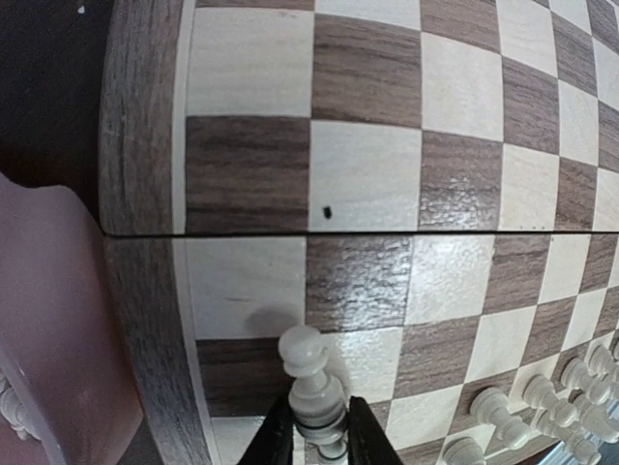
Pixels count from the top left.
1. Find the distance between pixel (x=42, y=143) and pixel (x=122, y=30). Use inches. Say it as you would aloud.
Two inches.
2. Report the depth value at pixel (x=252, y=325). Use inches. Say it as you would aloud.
Three inches.
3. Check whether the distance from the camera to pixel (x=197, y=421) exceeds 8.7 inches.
Nope.
